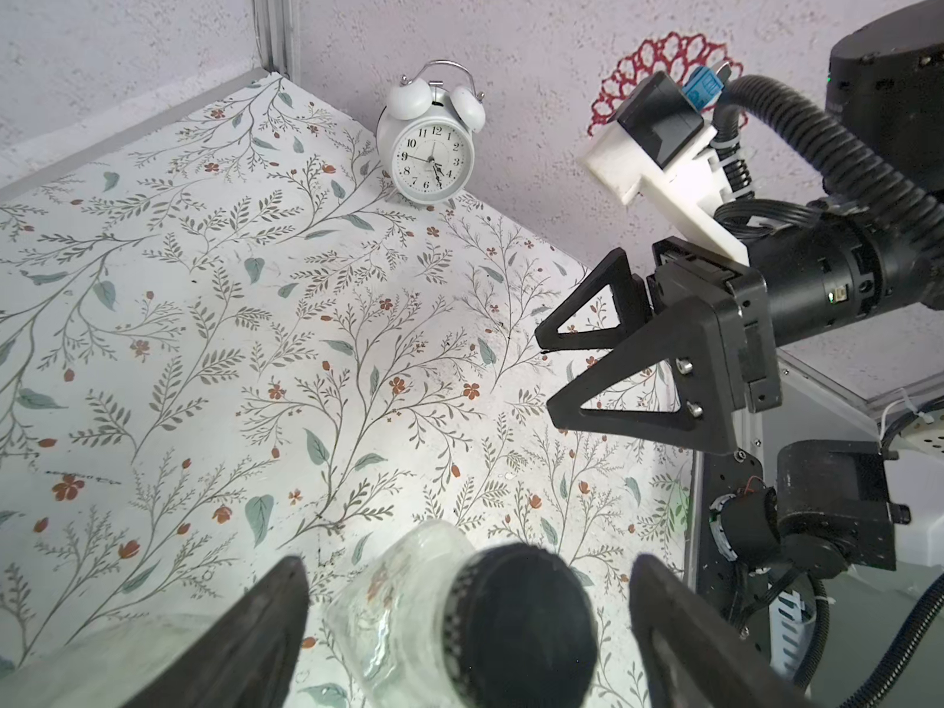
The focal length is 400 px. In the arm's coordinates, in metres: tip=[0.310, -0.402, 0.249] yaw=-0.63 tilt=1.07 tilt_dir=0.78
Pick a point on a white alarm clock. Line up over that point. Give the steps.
White alarm clock: pixel (429, 153)
Going straight down, the gripper lands at: (476, 573)
Offset right in the picture ≈ -0.008 m
Offset up in the picture ≈ 0.418 m
Picture right, in the arm's axes = (cos(yaw), sin(yaw)) = (cos(-0.63), sin(-0.63)) = (0.808, -0.589)
Picture up, in the arm's axes = (-sin(yaw), cos(yaw)) = (0.589, 0.808)
Move = offset right · picture right + offset up · picture up = -0.008 · (0.808, -0.589) + 0.418 · (0.589, 0.808) = (0.240, 0.342) m
New position = tip + move = (0.310, -0.402) + (0.240, 0.342) = (0.550, -0.060) m
Distance to move = √(0.240² + 0.342²) = 0.418 m
Lined up to begin with (within 0.02 m)? 0.418 ≥ 0.02, so no
